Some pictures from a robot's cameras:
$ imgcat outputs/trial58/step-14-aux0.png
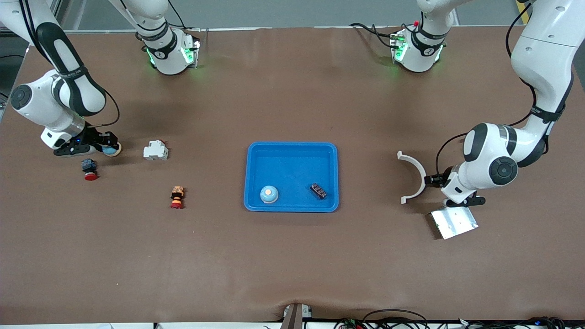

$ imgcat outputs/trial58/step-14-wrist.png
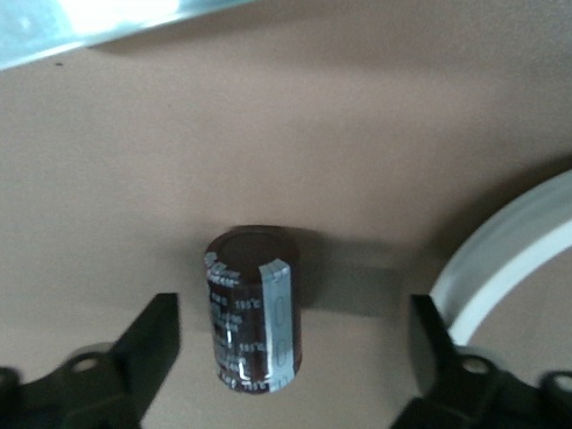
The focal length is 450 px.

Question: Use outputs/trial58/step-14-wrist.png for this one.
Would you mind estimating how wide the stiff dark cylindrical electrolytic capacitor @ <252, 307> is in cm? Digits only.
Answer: 2.7

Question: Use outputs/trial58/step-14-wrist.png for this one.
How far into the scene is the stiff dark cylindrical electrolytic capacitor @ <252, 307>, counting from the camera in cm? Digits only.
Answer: 13.0

